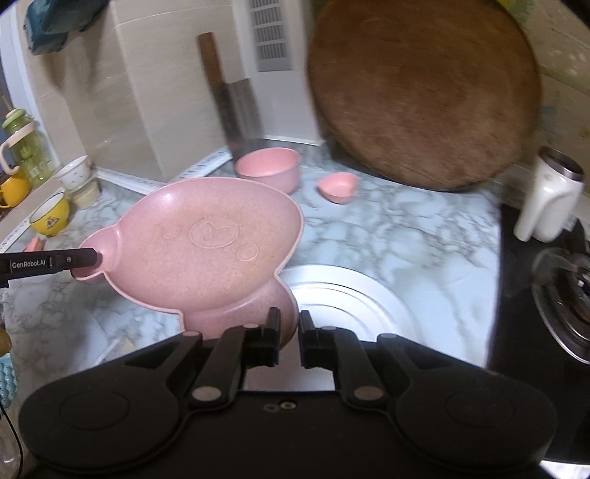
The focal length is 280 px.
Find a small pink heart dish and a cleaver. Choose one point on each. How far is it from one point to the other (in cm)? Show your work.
Small pink heart dish: pixel (337, 186), depth ≈ 46.1 cm
Cleaver: pixel (236, 107), depth ≈ 46.2 cm
Gap across the image ≈ 24.3 cm
Depth gap = 46.2 − 46.1 = 0.1 cm
Total distance = √(gap across the image² + depth gap²) = √(24.3² + 0.1²) = 24.3 cm
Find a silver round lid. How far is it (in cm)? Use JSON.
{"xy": [343, 299], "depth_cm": 28.3}
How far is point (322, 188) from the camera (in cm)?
43.9
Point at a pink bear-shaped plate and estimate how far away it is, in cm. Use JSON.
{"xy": [207, 243], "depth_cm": 23.3}
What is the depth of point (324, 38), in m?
0.326
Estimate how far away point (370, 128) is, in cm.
41.3
